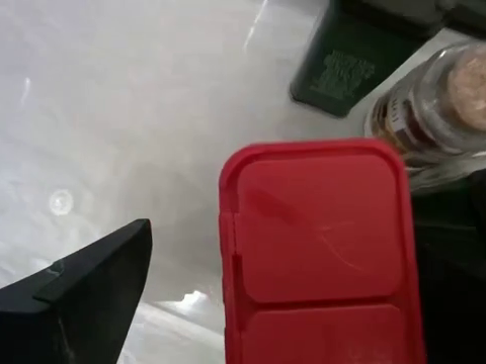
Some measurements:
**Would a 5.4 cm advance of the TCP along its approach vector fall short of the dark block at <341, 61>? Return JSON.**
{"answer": false}

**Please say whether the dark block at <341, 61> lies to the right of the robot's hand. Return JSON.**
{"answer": true}

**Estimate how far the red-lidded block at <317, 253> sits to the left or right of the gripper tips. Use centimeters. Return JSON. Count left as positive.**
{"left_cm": -0.6}

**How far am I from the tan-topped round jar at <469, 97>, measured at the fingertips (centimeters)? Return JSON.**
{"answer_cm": 7.9}

